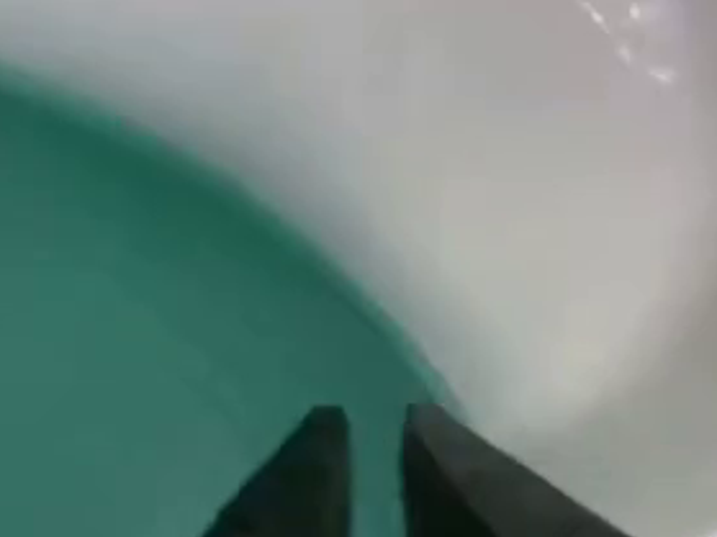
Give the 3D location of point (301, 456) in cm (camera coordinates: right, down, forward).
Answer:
(-0.6, 2.0, 8.9)

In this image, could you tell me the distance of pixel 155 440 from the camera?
0.13 meters

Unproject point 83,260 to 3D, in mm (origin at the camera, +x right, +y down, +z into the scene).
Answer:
(-42, -1, 127)

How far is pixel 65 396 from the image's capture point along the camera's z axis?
0.13 m

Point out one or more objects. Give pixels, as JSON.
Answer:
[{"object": "white plate", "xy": [684, 155]}]

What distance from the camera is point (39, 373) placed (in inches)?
5.10

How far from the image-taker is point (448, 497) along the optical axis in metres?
0.08

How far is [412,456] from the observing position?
95 mm

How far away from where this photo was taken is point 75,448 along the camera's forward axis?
132 millimetres

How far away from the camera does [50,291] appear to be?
0.417 feet

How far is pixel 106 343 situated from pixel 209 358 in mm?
16

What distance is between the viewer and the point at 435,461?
0.09m
